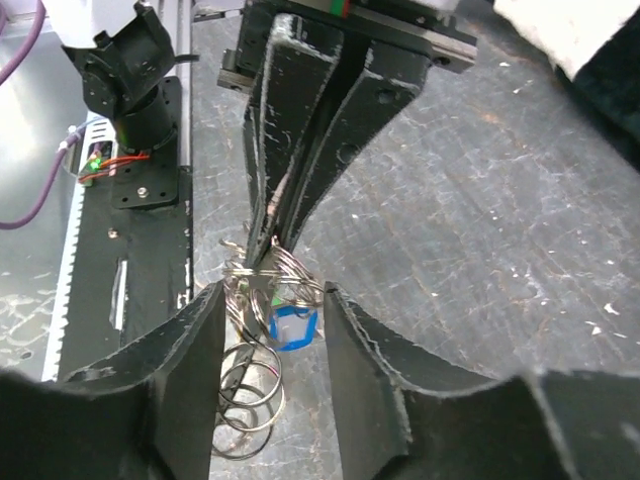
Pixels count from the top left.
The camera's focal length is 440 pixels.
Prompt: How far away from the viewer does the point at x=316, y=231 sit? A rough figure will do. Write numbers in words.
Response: forty-two centimetres

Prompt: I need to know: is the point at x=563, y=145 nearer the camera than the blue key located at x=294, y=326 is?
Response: no

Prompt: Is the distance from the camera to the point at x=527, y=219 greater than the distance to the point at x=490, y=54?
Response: no

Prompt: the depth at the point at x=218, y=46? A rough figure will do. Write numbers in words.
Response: fifty-eight centimetres

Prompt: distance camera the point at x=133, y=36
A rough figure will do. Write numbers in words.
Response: thirty-seven centimetres

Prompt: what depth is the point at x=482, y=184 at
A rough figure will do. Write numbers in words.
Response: forty-five centimetres

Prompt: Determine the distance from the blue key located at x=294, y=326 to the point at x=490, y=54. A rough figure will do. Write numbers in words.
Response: fifty centimetres

